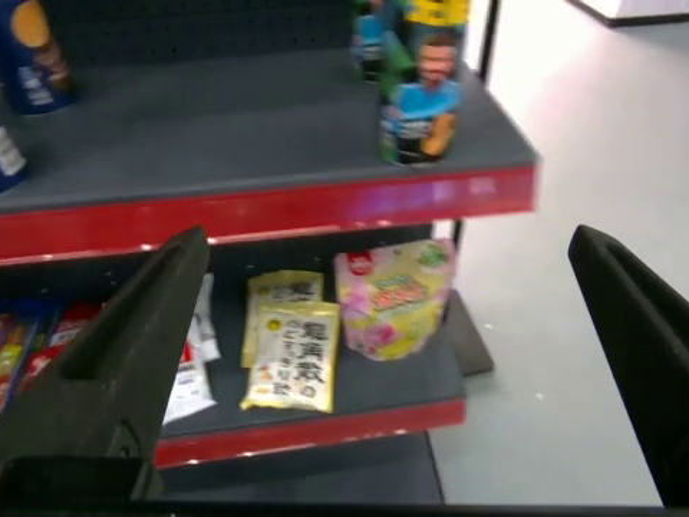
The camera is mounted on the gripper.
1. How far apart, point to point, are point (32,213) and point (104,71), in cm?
28.7 cm
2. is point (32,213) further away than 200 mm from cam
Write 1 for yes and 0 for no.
1
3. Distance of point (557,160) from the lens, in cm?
204.6 cm.
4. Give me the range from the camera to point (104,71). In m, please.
Close to 0.591 m.
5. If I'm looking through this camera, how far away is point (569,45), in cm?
Its depth is about 280.1 cm.
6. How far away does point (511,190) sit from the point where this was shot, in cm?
Estimated at 42.5 cm.
